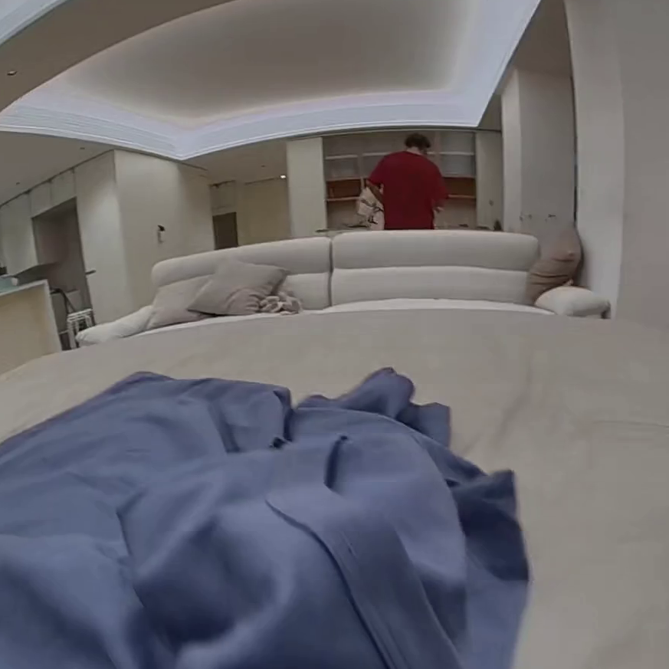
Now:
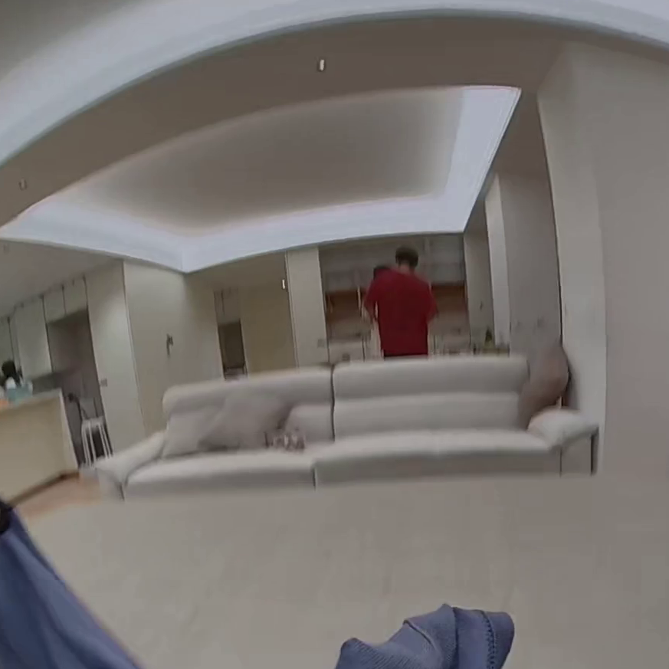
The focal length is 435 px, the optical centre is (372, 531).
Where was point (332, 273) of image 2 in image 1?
[334, 162]
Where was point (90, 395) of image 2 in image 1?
[78, 288]
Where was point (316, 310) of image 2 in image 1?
[316, 199]
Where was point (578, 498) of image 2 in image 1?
[595, 327]
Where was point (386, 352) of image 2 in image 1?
[390, 228]
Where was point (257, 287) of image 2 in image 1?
[255, 182]
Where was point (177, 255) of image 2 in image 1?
[172, 143]
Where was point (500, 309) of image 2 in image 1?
[511, 202]
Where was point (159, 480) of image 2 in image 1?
[145, 335]
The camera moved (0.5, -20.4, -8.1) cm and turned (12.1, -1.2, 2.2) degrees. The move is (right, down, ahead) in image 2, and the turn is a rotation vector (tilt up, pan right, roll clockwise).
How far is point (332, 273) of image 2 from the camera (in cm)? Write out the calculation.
In image 1: (334, 162)
Lens distortion: too large to triangulate
Depth by eye ≈ 523.5 cm
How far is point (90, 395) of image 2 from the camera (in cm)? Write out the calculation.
In image 1: (78, 288)
Lens distortion: too large to triangulate
Depth by eye ≈ 493.9 cm
